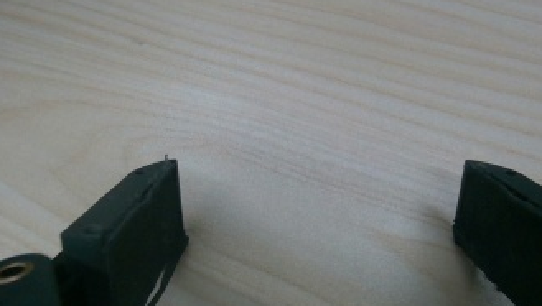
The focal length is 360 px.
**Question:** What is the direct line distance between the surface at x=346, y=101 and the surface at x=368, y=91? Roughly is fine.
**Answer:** about 1 centimeter

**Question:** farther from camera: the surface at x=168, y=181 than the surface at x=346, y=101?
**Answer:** nope

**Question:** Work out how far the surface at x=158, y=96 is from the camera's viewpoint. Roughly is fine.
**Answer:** about 13 centimeters

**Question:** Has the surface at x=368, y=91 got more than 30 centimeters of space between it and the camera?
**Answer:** nope

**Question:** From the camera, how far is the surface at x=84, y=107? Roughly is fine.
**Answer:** about 13 centimeters

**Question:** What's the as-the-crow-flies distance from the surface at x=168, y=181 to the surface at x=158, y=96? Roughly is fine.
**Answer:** about 6 centimeters

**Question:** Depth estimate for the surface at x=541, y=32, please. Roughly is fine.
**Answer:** about 14 centimeters

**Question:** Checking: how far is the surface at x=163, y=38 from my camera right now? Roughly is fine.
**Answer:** about 14 centimeters

